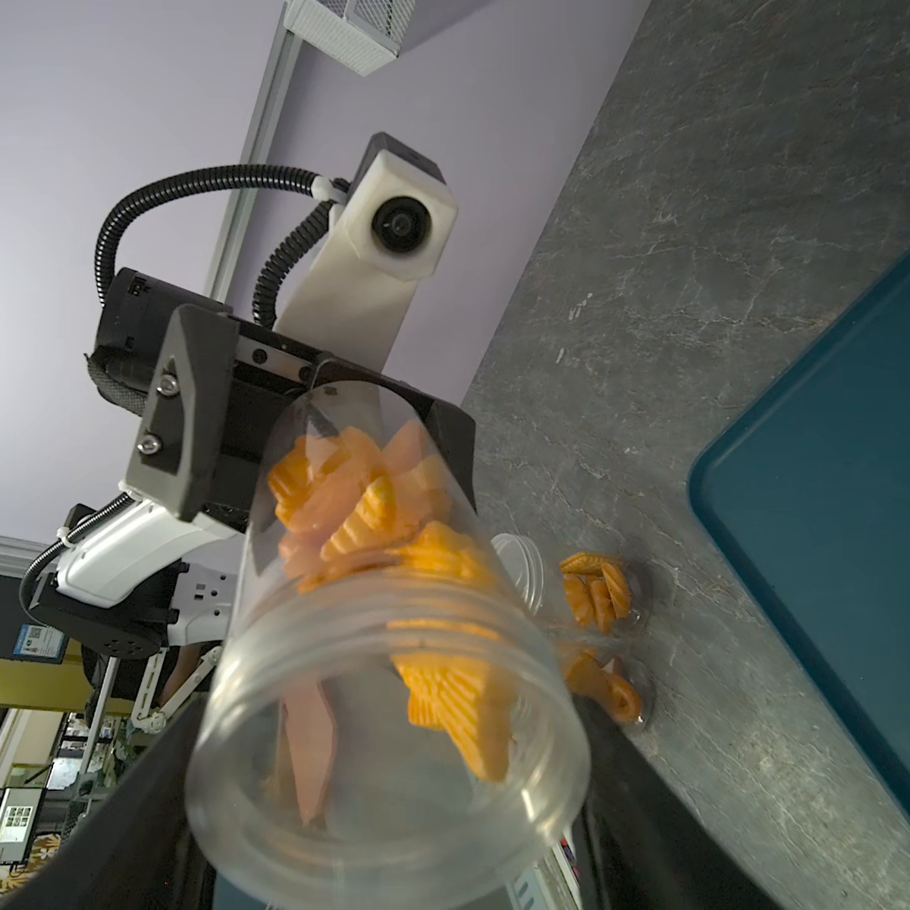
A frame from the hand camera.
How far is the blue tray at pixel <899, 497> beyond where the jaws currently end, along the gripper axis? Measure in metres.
0.183 metres
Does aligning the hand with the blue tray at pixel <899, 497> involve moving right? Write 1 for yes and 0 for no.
1
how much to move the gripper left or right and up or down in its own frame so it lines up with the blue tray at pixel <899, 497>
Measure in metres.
right: 0.287 metres; down: 0.066 metres
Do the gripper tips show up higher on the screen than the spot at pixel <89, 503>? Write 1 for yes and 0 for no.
0
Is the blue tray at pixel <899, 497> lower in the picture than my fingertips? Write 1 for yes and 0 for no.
0
